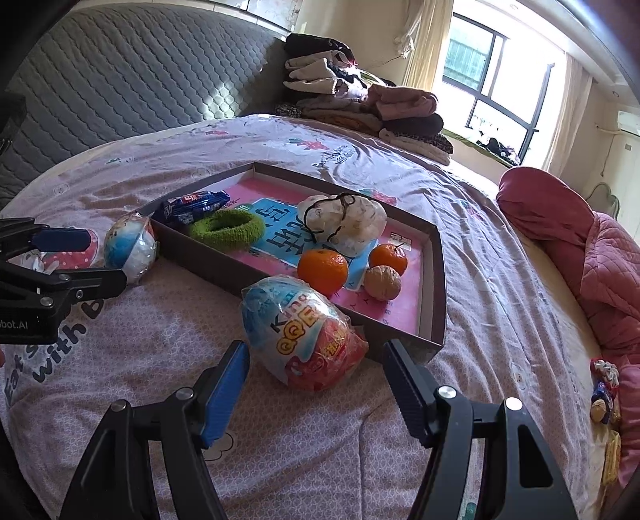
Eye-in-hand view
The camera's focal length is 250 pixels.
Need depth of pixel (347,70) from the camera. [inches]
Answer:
Approximately 42 inches
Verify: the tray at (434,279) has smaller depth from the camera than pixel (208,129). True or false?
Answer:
True
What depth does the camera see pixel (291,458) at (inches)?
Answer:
Approximately 4 inches
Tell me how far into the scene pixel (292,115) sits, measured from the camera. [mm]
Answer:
Approximately 1124 millimetres
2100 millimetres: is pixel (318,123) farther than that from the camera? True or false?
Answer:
False
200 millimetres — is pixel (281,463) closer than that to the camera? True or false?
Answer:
True
